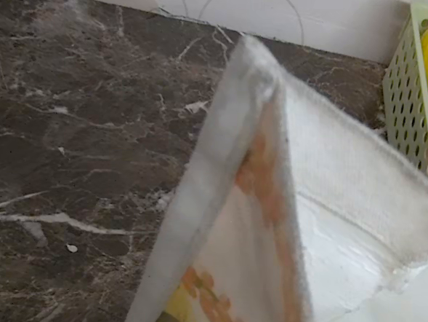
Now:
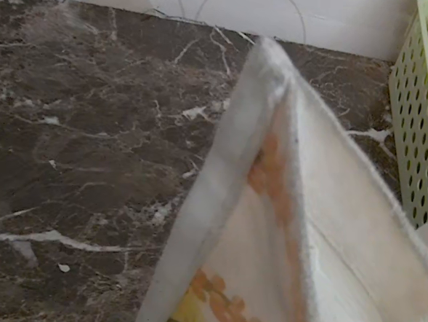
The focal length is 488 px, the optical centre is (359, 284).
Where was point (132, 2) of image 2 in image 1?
[138, 1]
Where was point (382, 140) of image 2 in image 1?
hidden
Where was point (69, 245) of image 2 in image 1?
[77, 227]
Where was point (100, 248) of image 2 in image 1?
[106, 230]
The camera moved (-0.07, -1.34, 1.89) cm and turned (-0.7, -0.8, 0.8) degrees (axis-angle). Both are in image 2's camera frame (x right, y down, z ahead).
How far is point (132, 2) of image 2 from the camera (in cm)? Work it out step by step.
Same point in image 1: (138, 1)
Lens distortion: small, but non-square pixels can throw off triangulation
Depth by eye ≈ 41.1 cm
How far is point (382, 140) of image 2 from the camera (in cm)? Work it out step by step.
Same point in image 1: hidden, so can't triangulate
Depth by eye ≈ 44.7 cm
